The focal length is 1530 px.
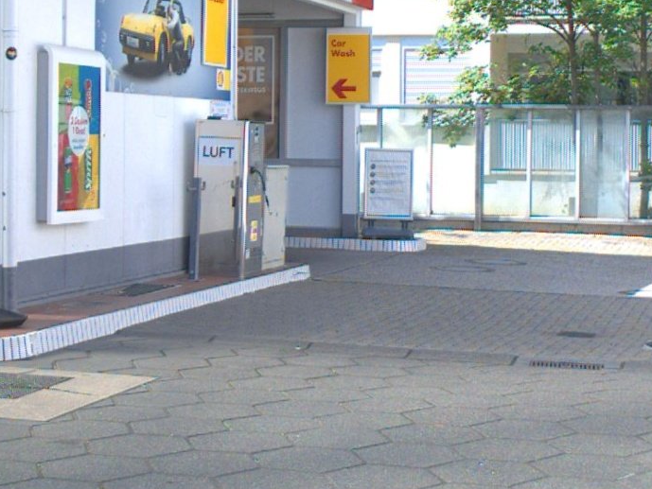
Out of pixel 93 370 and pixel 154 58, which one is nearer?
pixel 93 370

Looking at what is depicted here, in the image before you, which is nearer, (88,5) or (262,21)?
(88,5)

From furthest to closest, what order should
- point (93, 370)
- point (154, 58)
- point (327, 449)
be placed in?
point (154, 58)
point (93, 370)
point (327, 449)

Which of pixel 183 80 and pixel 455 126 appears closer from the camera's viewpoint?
pixel 183 80

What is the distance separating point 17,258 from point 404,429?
457cm

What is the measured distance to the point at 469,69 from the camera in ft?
85.8

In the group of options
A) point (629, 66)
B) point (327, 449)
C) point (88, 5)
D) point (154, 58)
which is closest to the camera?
point (327, 449)

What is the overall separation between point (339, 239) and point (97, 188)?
26.5 feet

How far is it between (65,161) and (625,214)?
14626 millimetres

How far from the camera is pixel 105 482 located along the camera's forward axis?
22.1 ft

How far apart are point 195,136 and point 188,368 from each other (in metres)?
5.61

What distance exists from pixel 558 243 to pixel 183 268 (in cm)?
1008

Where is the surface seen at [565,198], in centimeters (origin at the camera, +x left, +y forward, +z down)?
(-399, 2549, -74)

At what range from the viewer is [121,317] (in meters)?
11.7

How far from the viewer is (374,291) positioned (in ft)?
49.1

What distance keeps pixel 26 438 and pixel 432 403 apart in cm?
231

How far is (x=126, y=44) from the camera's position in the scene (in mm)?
13409

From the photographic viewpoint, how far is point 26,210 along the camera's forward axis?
465 inches

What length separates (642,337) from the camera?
12254mm

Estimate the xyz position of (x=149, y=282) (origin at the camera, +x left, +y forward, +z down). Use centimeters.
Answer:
(160, 1388, 33)

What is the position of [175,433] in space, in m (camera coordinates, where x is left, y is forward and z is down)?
(0.75, 7.72, 0.90)

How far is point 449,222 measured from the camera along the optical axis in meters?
25.9

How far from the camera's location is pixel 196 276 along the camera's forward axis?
14243 mm
